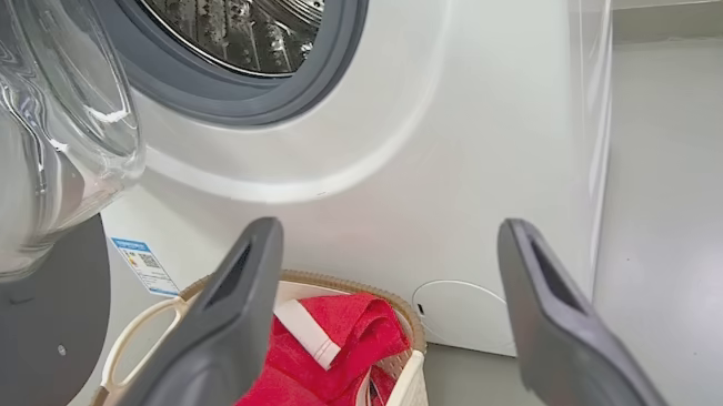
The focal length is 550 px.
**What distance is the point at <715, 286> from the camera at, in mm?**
575 mm.

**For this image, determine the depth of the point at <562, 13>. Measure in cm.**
30.6 cm.

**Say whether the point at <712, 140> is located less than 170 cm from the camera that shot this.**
Yes.

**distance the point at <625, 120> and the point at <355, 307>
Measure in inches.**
22.2 in.

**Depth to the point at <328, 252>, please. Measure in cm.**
54.8 cm.

